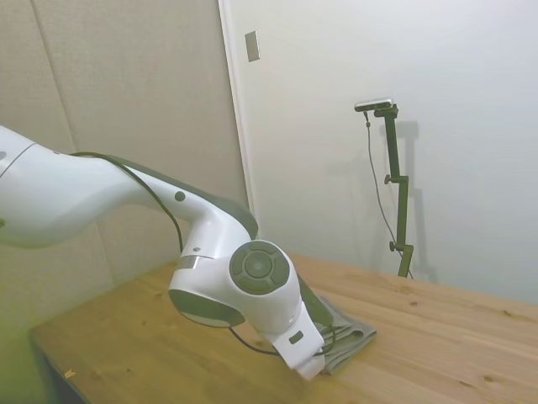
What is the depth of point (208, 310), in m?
0.412
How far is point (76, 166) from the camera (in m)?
0.362
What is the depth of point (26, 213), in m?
0.318
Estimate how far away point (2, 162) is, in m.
0.312
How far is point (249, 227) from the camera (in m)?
0.489
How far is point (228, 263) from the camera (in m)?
0.394
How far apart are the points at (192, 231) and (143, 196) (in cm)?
8.7
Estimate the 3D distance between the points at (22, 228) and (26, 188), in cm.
4.0
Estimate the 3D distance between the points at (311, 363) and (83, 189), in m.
0.387
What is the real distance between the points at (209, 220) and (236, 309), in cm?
13.1
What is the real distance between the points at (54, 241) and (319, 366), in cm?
40.3
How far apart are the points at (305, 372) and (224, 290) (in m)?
0.202
